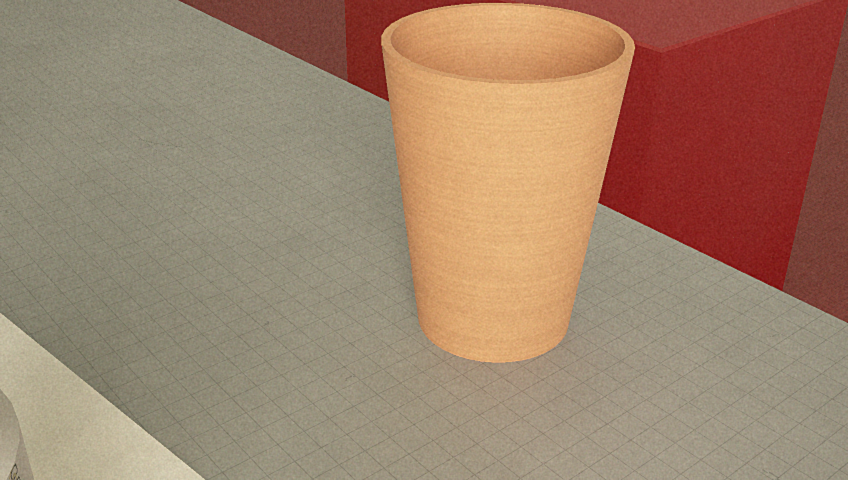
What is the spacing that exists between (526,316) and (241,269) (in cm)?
12.7

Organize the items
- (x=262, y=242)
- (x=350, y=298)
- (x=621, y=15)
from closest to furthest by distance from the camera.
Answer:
1. (x=350, y=298)
2. (x=262, y=242)
3. (x=621, y=15)

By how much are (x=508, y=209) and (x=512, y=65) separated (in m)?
0.073

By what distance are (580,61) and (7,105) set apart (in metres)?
0.356

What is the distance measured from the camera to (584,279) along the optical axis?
0.385 metres

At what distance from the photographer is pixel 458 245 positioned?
1.020 ft

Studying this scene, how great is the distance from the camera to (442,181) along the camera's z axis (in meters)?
0.300

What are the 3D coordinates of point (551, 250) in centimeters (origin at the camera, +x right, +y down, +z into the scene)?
(4.2, 0.3, 31.2)

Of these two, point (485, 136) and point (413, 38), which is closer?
point (485, 136)

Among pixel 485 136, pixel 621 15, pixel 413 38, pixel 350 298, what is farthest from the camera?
pixel 621 15

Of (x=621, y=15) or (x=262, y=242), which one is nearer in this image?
(x=262, y=242)

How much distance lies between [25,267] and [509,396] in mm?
207

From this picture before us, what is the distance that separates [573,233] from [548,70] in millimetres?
66

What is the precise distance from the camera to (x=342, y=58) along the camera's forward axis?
9.811 feet

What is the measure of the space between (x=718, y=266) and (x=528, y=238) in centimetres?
12.5

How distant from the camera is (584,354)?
341mm

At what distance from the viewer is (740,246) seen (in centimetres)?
161.7

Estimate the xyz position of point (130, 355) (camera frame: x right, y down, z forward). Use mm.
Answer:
(-104, 41, 339)

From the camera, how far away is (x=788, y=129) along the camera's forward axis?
5.128 ft

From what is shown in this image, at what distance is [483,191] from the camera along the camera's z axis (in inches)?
11.63

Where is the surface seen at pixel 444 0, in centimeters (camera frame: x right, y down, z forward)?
(3.4, -39.2, 156.6)

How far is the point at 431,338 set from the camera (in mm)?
347

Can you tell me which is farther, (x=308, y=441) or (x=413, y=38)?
(x=413, y=38)
